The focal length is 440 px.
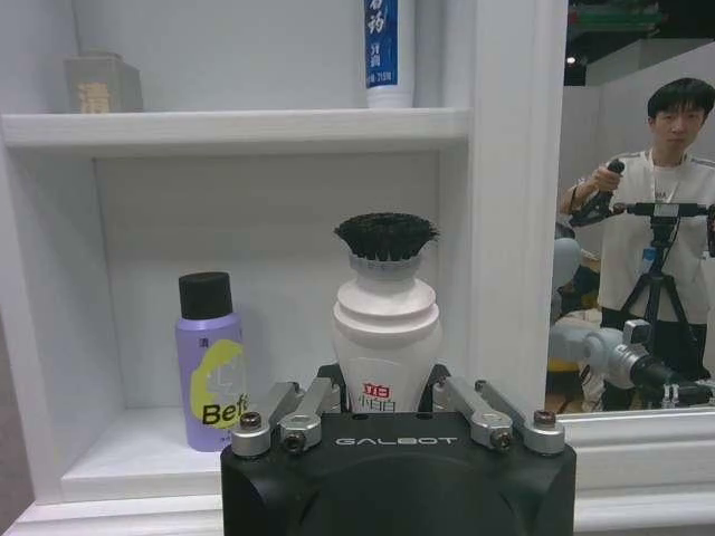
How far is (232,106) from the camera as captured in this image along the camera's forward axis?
0.327 meters

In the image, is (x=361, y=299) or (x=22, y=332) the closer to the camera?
(x=361, y=299)

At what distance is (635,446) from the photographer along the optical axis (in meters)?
0.274

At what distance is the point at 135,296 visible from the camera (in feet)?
1.153

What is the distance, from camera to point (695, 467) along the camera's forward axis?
0.917 ft

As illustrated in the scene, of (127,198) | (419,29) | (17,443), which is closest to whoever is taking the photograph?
(419,29)

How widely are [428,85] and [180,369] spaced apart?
0.267 metres

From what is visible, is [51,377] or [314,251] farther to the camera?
[314,251]

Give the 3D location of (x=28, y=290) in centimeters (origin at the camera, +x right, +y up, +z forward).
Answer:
(-19.6, -1.1, 25.5)

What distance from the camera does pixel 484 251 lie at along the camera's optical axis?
0.249 m

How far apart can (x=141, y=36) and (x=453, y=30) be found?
22.1cm

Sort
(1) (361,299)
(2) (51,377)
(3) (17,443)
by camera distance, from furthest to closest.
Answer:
(3) (17,443) > (2) (51,377) > (1) (361,299)

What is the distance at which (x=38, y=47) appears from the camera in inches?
10.50

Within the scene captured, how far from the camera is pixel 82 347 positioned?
305mm

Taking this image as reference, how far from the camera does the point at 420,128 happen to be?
254 mm

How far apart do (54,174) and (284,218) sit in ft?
0.511

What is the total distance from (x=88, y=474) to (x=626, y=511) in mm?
350

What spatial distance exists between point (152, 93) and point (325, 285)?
0.640 ft

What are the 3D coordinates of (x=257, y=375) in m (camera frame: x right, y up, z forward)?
(-0.087, -0.088, 0.371)

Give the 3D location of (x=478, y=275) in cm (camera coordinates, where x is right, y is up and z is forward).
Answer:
(6.8, -0.2, 25.1)

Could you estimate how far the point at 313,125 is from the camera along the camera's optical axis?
25.1 cm

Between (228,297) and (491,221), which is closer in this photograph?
(491,221)

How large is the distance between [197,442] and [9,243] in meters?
0.170
